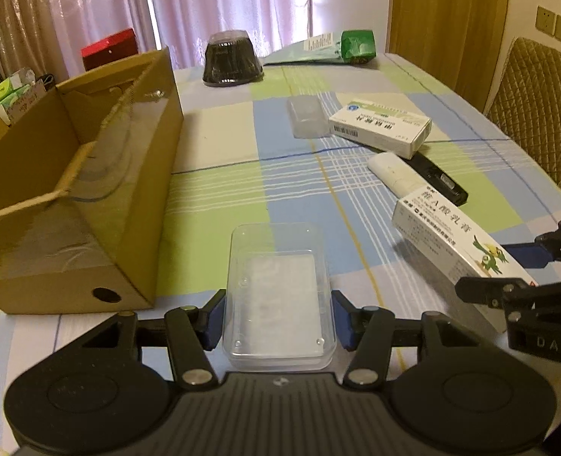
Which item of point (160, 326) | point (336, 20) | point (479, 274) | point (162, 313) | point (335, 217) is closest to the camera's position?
point (160, 326)

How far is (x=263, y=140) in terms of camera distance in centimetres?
36.1

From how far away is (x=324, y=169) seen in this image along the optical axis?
31.5 cm

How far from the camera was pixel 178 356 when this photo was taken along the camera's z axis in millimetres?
69

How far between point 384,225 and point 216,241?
15.7 cm

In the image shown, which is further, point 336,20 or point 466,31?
point 336,20

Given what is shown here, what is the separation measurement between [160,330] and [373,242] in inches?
7.85

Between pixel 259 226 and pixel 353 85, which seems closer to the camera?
pixel 259 226

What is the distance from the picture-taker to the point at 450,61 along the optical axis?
2.230 feet

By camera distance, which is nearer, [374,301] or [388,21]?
[374,301]

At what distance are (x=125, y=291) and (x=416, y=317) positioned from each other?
219 mm

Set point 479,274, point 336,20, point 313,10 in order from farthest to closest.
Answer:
point 313,10, point 336,20, point 479,274

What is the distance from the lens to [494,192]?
280mm

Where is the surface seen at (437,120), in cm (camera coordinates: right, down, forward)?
(26.2, -18.0, 39.5)

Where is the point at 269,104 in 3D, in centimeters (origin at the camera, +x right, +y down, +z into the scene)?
(-1.9, -20.1, 43.2)

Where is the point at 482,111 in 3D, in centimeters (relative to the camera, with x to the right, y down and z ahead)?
(80.0, -45.9, 83.9)

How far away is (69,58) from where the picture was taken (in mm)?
1004

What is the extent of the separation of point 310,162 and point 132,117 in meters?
0.20

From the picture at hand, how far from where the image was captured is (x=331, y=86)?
47.5 centimetres

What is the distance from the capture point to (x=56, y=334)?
186 mm

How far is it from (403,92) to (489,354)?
0.53 metres

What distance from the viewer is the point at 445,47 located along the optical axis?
0.64m

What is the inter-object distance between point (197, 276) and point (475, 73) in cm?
108.3
